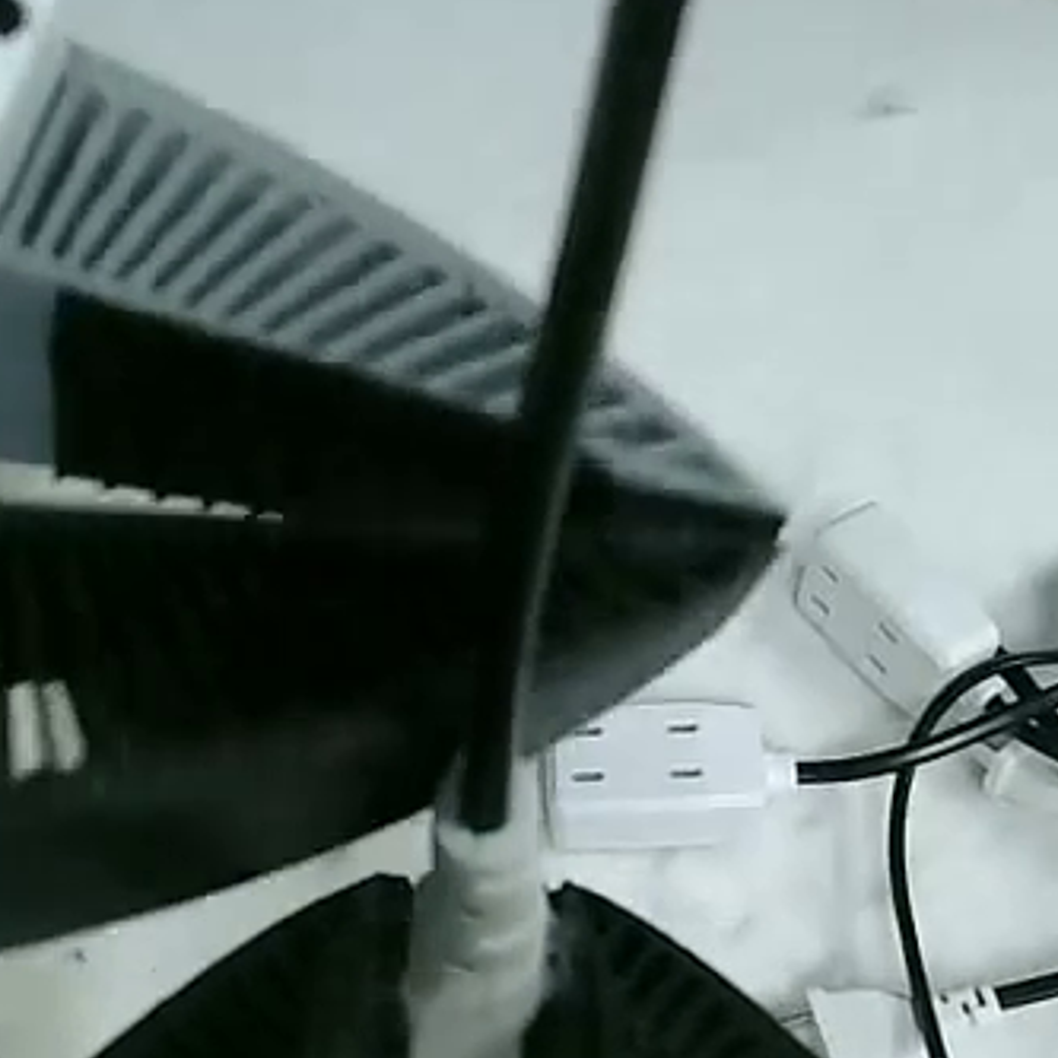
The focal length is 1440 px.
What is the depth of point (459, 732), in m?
0.103
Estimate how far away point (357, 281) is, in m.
0.104
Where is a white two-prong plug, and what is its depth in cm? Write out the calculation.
Pixel: (465, 1008)
Edge pixels: (412, 941), (549, 968)
Apparent size = sqrt((549 - 412)^2 + (968 - 941)^2) = 140 px
True size: about 1.2 cm
Distance from the camera = focal length * true size / apparent size = 1440 * 1.2 / 140 = 12.3 cm
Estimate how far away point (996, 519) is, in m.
0.388
